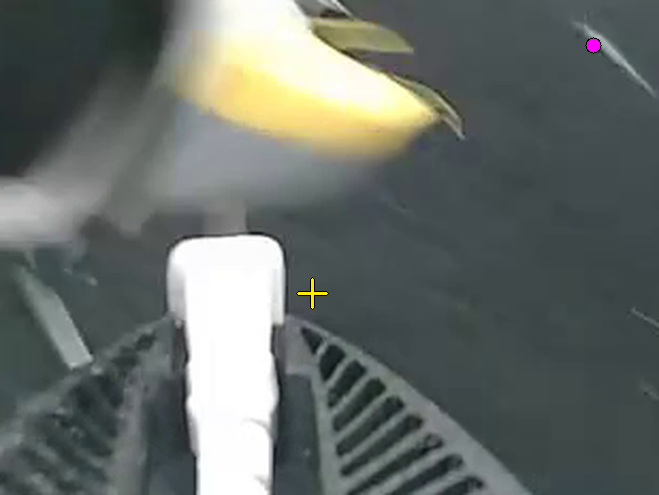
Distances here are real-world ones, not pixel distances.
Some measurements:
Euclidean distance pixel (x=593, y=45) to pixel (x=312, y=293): 15.0 centimetres.
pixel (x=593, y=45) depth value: 33.2 centimetres.
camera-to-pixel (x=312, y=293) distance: 25.0 centimetres.
